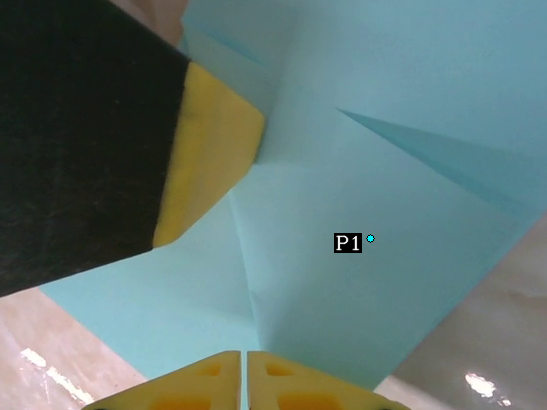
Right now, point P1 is 0.044 m from the gripper tips.
